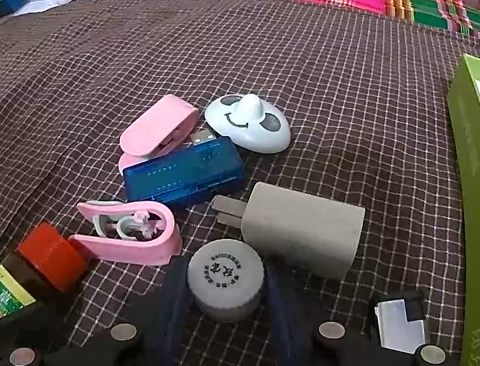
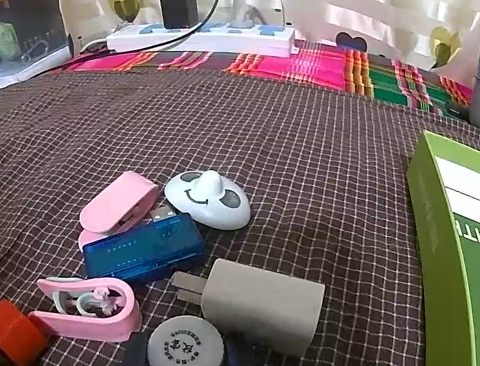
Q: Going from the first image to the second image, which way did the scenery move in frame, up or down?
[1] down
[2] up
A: [1]
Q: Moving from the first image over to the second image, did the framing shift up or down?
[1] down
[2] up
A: [2]
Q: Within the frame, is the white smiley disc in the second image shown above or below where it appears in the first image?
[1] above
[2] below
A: [2]
